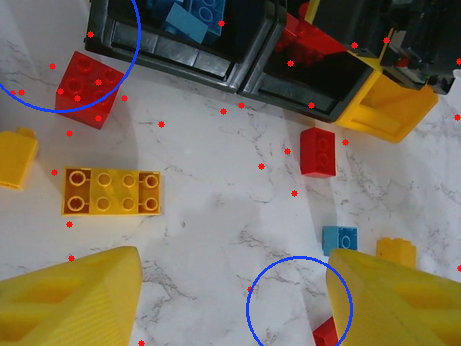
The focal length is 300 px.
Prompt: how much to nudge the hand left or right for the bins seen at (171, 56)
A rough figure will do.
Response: 0.05 m to the left

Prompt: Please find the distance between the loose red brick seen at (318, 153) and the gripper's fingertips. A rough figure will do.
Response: 0.24 m

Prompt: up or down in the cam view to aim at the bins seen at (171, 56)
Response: up

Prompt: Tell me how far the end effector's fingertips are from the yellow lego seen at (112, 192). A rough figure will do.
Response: 0.14 m

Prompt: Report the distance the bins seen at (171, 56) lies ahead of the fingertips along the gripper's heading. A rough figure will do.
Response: 0.17 m

